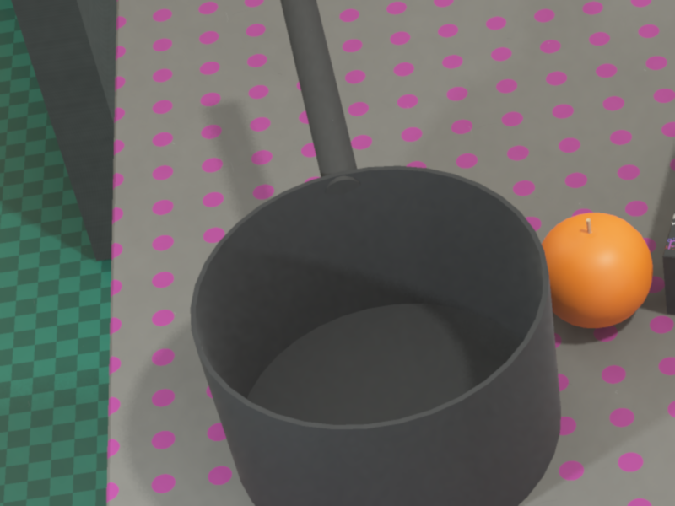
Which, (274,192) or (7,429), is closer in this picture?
(274,192)

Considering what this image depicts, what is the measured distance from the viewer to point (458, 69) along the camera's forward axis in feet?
5.101

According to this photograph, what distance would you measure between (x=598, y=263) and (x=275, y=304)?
0.639 ft

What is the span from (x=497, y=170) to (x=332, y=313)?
16.1cm

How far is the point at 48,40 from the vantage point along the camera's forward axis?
241.5 centimetres

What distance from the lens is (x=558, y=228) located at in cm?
135.0

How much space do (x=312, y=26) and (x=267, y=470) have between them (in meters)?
0.297

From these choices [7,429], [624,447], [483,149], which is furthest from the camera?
[7,429]

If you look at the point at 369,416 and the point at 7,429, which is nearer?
the point at 369,416

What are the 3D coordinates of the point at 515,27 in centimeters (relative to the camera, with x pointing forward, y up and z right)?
(157.7, 15.6, 12.3)

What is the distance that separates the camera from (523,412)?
4.070 ft

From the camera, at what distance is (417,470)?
1.217m

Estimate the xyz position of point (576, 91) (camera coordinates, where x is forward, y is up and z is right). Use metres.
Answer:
(1.521, 0.108, 0.159)

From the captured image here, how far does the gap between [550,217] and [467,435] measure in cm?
26.6

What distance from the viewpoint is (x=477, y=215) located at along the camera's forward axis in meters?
1.321

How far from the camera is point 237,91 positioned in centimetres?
157.5

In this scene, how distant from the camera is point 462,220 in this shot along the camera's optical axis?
133.3 centimetres

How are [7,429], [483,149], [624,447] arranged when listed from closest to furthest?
[624,447], [483,149], [7,429]

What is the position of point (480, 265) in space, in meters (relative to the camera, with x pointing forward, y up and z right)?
(1.351, -0.007, 0.085)

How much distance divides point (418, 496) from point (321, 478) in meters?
0.053

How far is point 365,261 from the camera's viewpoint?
1377 mm

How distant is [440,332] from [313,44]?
0.629 ft

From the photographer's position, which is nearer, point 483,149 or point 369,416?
point 369,416
